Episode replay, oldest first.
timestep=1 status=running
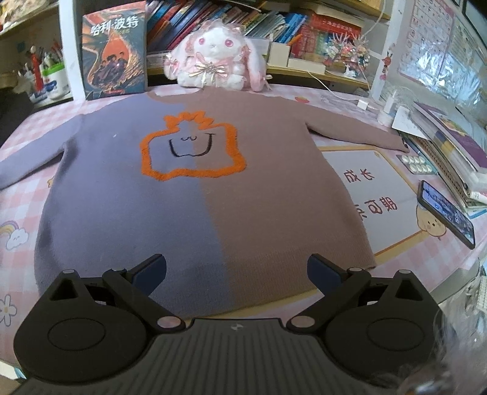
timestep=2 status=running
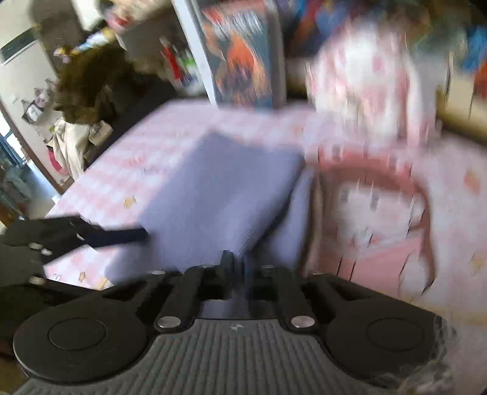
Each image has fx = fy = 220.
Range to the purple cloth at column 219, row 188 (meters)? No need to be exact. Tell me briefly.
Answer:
About 0.23m.
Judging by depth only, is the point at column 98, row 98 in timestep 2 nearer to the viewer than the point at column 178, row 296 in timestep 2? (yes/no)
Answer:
no
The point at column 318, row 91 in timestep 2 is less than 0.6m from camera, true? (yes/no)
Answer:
yes
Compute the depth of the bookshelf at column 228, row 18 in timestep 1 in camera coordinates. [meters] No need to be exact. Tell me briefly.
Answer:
Estimated at 0.47m.
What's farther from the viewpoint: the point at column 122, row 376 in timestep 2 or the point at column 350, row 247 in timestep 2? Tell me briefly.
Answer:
The point at column 350, row 247 in timestep 2, by depth.
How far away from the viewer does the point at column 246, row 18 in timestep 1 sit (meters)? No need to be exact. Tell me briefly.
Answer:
Approximately 0.47m.
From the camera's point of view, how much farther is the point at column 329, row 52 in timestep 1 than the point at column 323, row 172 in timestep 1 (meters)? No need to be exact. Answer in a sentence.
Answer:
It's 0.25m farther away.
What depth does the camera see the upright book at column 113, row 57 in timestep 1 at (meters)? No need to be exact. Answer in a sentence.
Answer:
The camera is 0.38m from the upright book at column 113, row 57 in timestep 1.
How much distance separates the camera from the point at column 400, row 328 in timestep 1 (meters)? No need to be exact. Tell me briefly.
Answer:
0.04m.
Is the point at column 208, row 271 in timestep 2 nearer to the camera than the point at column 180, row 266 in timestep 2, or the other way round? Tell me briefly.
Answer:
Looks like the point at column 208, row 271 in timestep 2.
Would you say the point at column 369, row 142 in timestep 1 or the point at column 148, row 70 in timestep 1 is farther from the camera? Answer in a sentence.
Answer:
That's the point at column 148, row 70 in timestep 1.
